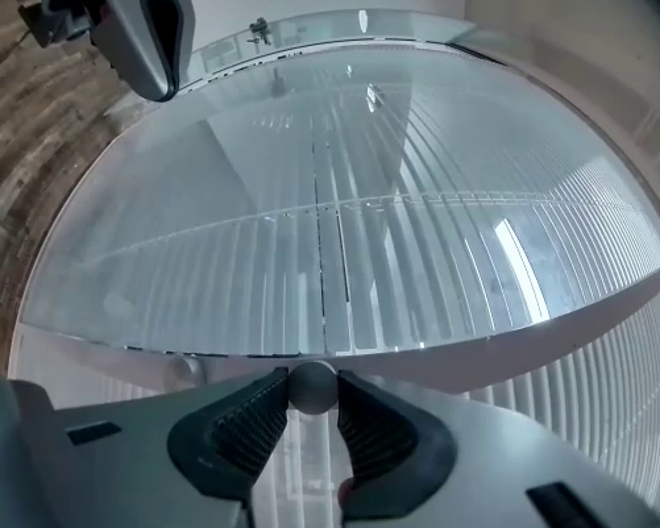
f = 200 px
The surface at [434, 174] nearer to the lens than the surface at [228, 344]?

no

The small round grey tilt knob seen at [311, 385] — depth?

4.0 in.

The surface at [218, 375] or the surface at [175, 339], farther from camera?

The surface at [175, 339] is deeper.

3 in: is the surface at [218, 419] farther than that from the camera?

no

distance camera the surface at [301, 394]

Roughly 3.9 in.

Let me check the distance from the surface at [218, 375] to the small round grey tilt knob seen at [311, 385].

Somewhere around 2.5 in.

